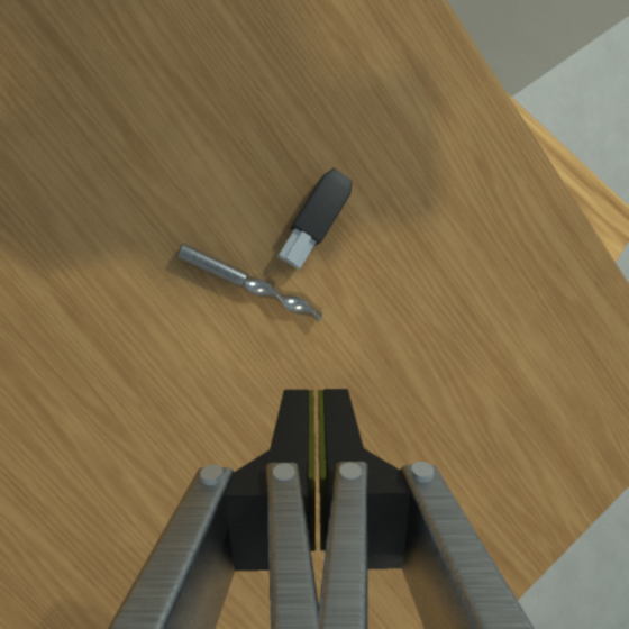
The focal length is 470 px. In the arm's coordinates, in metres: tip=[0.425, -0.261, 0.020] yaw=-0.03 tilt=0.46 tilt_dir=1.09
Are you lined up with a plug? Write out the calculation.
Plug: pixel (316, 217)
Going straight down, the gripper lands at: (273, 375)
Offset right in the picture ≈ 0.020 m
Offset up in the picture ≈ 0.075 m
Picture right, in the arm's axes = (cos(yaw), sin(yaw)) = (cos(-0.03), sin(-0.03)) = (1.000, -0.030)
Picture up, in the arm's axes = (-sin(yaw), cos(yaw)) = (0.030, 1.000)
Move = offset right · picture right + offset up · picture up = 0.020 · (1.000, -0.030) + 0.075 · (0.030, 1.000) = (0.022, 0.074) m
Goal = tip + move = (0.425, -0.261) + (0.022, 0.074) = (0.447, -0.187) m
Distance to move = √(0.022² + 0.074²) = 0.077 m
Lined up (within 0.02 m)? 0.077 ≥ 0.02, so no
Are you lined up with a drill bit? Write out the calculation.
Drill bit: pixel (243, 280)
Going straight down, the gripper lands at: (273, 375)
Offset right in the picture ≈ -0.014 m
Offset up in the picture ≈ 0.046 m
Picture right, in the arm's axes = (cos(yaw), sin(yaw)) = (cos(-0.03), sin(-0.03)) = (1.000, -0.030)
Picture up, in the arm's axes = (-sin(yaw), cos(yaw)) = (0.030, 1.000)
Move = offset right · picture right + offset up · picture up = -0.014 · (1.000, -0.030) + 0.046 · (0.030, 1.000) = (-0.013, 0.046) m
Goal = tip + move = (0.425, -0.261) + (-0.013, 0.046) = (0.412, -0.215) m
Distance to move = √((-0.013)² + 0.046²) = 0.048 m
Lined up (within 0.02 m)? 0.048 ≥ 0.02, so no
